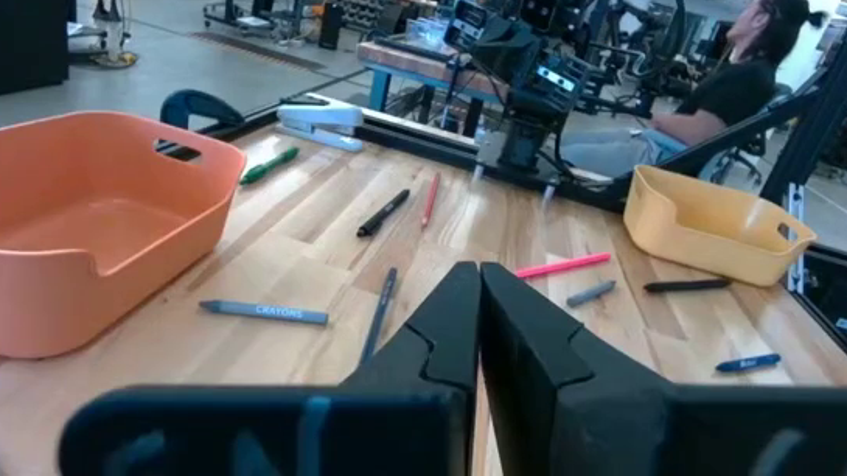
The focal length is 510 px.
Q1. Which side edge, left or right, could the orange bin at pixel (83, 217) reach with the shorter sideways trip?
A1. left

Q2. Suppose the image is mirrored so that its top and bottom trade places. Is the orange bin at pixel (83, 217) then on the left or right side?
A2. left

